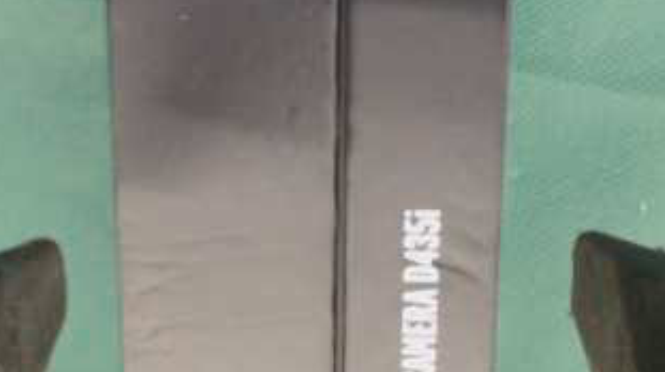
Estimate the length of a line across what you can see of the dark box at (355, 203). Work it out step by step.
Real size: about 5.0 cm
Opposite edges: (116, 203), (501, 203)
Size in pixels = 501 - 116 = 385 px
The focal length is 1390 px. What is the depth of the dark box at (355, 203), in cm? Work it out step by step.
Distance = focal length * real size / size in pixels = 1390 * 5.0 / 385 = 18.1 cm
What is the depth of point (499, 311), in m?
0.28
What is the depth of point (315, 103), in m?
0.18
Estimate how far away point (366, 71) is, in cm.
17.4
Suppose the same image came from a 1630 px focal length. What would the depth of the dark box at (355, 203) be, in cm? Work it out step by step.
Distance = focal length * real size / size in pixels = 1630 * 5.0 / 385 = 21.2 cm
